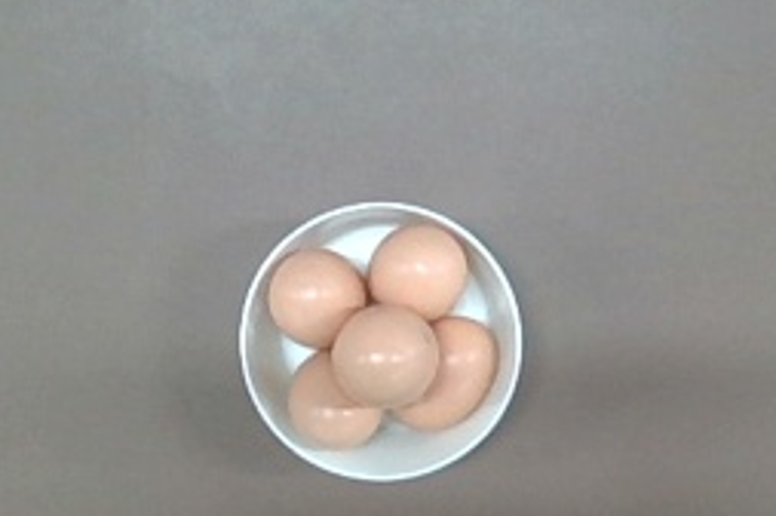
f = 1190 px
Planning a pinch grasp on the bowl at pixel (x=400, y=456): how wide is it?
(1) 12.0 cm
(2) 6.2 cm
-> (1) 12.0 cm
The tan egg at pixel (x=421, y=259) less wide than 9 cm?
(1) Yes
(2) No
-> (1) Yes
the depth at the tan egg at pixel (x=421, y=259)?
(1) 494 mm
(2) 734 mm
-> (1) 494 mm
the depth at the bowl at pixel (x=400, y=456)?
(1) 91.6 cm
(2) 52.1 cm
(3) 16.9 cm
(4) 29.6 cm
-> (2) 52.1 cm
